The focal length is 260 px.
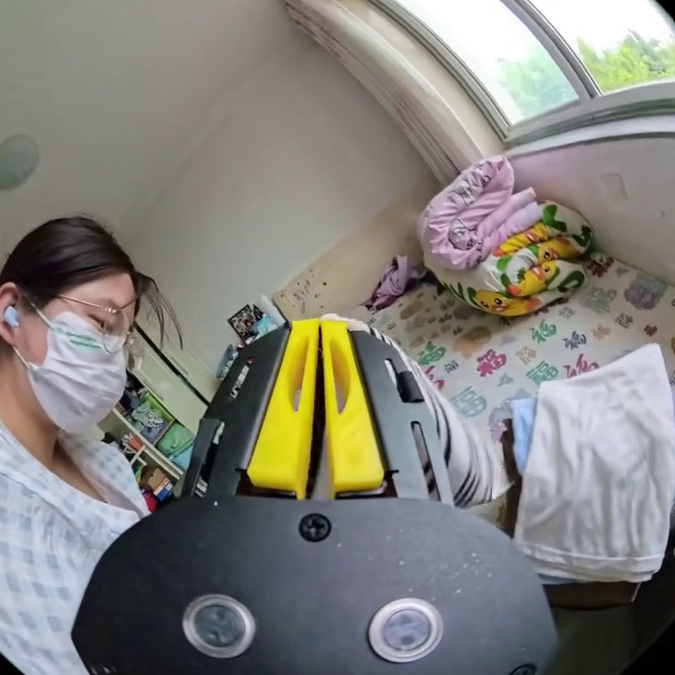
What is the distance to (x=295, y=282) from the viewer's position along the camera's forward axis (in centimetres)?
225.9

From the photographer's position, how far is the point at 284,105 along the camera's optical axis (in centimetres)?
151.6

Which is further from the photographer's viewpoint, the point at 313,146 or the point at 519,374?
the point at 313,146

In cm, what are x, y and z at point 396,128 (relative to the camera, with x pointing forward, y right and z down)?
(155.2, 47.4, -157.0)

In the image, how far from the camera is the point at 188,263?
2.220 m

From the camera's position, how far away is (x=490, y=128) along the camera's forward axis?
106.9 cm

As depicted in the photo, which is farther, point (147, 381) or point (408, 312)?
point (147, 381)

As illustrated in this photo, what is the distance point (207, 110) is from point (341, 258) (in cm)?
175.7

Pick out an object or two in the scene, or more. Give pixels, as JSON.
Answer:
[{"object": "person", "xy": [13, 468]}, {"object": "window", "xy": [512, 25]}, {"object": "folded white garment", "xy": [605, 468]}]

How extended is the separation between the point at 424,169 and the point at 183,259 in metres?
2.320

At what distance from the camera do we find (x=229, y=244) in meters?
2.121

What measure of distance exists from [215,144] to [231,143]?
14.9 centimetres

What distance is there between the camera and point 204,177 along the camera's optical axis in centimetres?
180.5

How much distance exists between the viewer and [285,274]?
7.293ft

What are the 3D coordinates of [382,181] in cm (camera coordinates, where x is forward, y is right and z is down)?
(177.9, 36.4, -119.8)

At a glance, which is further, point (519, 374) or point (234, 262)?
point (234, 262)

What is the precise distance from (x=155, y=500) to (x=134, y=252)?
2.536 m

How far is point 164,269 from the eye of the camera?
2.250 meters
